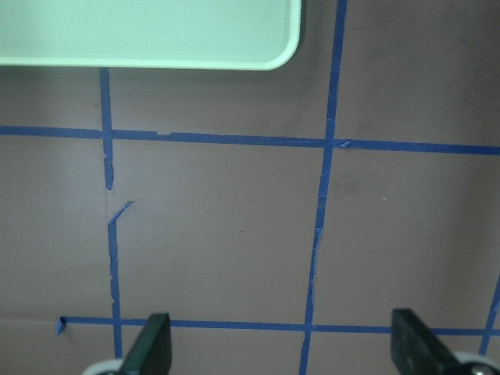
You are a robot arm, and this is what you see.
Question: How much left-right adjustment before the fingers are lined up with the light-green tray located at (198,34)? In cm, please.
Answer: Left by 6.8 cm

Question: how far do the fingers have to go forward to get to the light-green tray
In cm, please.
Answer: 23.1 cm

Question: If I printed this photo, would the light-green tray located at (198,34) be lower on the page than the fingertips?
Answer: No

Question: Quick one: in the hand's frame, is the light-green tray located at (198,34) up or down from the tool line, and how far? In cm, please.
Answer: Up by 19.2 cm

